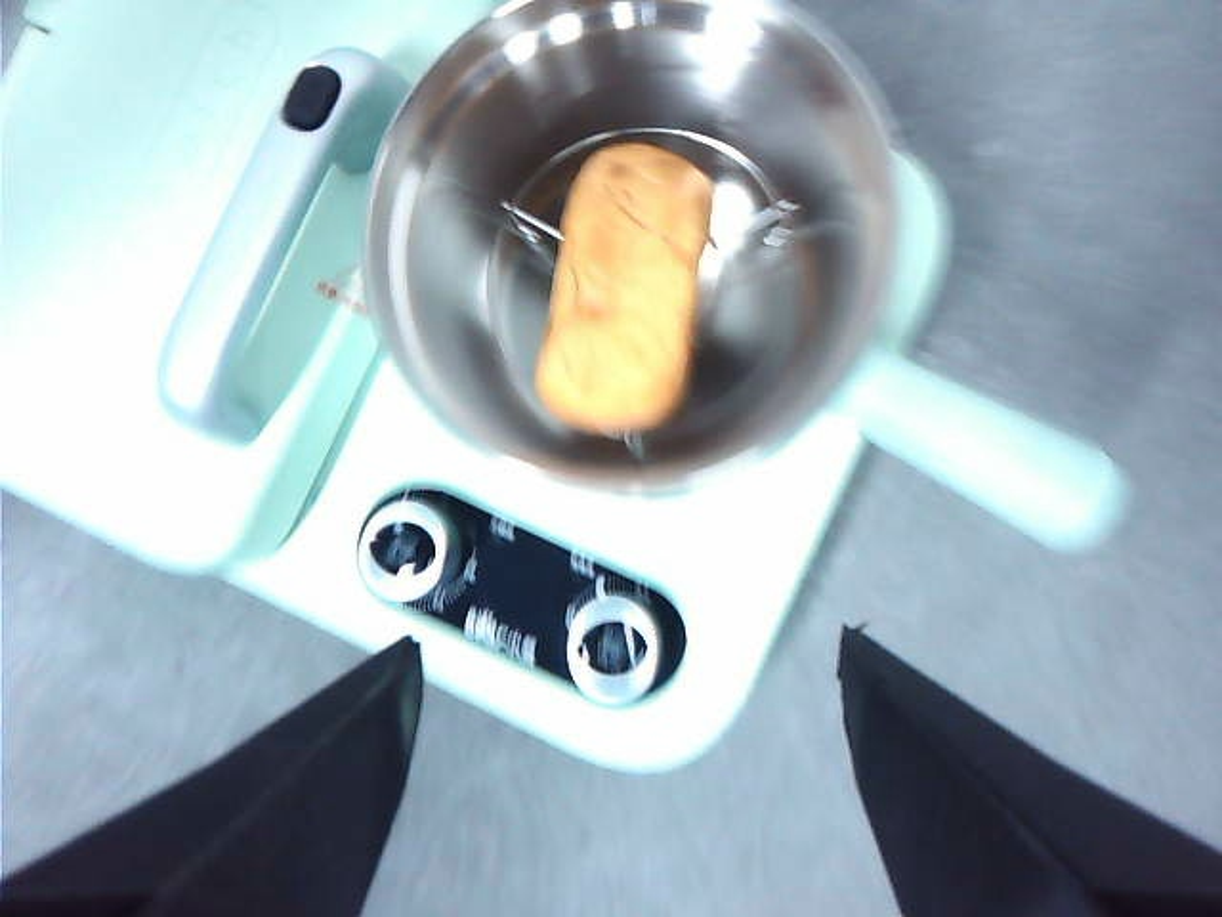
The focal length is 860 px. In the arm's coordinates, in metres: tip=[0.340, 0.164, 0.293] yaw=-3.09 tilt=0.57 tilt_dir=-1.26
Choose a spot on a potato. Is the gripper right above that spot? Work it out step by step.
Potato: at (619, 289)
Spot straight below the gripper: (712, 632)
Gap right in the image ≈ -0.022 m
Gap up in the image ≈ 0.100 m
Image right, in the arm's axes = (cos(yaw), sin(yaw)) = (cos(-3.09), sin(-3.09)) = (-0.999, -0.052)
Image up, in the arm's axes = (-sin(yaw), cos(yaw)) = (0.052, -0.999)
Move = gap right · image right + gap up · image up = -0.022 · (-0.999, -0.052) + 0.100 · (0.052, -0.999) = (0.027, -0.099) m
Goal = tip + move = (0.340, 0.164) + (0.027, -0.099) = (0.367, 0.065) m
Distance to move = √(0.027² + (-0.099)²) = 0.103 m
Lined up (within 0.02 m)? 0.103 ≥ 0.02, so no
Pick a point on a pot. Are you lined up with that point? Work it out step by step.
Pot: at (430, 268)
Spot straight below the gripper: (712, 632)
Gap right in the image ≈ -0.081 m
Gap up in the image ≈ 0.110 m
Image right, in the arm's axes = (cos(yaw), sin(yaw)) = (cos(-3.09), sin(-3.09)) = (-0.999, -0.052)
Image up, in the arm's axes = (-sin(yaw), cos(yaw)) = (0.052, -0.999)
Move = gap right · image right + gap up · image up = -0.081 · (-0.999, -0.052) + 0.110 · (0.052, -0.999) = (0.087, -0.106) m
Goal = tip + move = (0.340, 0.164) + (0.087, -0.106) = (0.427, 0.058) m
Distance to move = √(0.087² + (-0.106)²) = 0.137 m
Lined up (within 0.02 m)? 0.137 ≥ 0.02, so no
